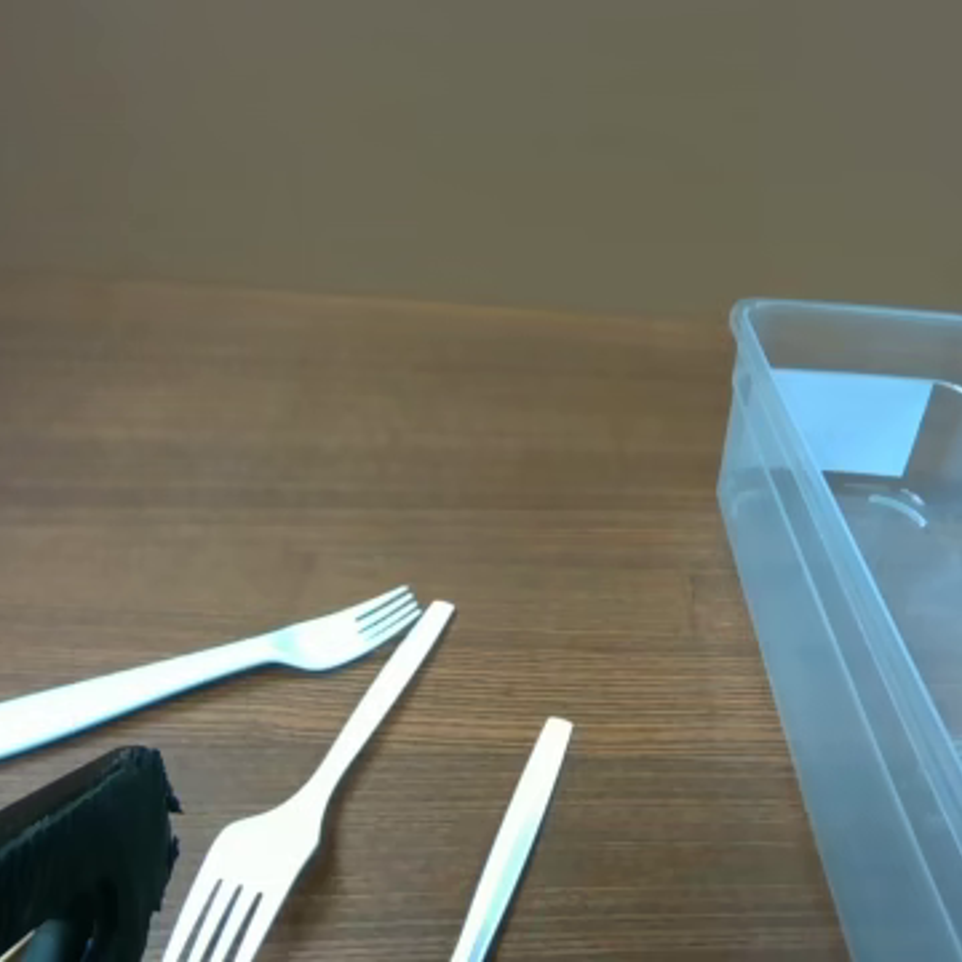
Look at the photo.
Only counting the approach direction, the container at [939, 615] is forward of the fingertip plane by 24.7 cm.
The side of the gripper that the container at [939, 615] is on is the right.
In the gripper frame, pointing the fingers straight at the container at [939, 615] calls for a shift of 15.5 cm to the right and 14.9 cm down.
